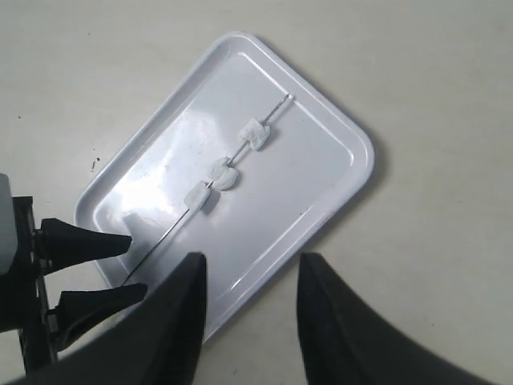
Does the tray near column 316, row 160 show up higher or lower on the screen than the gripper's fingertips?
In the image, the tray near column 316, row 160 appears higher than the gripper's fingertips.
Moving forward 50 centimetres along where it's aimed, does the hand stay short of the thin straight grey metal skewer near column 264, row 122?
no
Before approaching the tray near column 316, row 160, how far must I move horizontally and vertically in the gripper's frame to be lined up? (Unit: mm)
Shift 53 millimetres to the right and 29 millimetres down.
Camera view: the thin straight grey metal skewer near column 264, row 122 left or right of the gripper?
Right, as far as I can tell.
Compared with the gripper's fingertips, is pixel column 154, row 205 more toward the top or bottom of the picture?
Pixel column 154, row 205 is nearer the top of the picture than the gripper's fingertips.
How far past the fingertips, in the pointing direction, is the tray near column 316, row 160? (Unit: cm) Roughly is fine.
Around 20 centimetres to go.
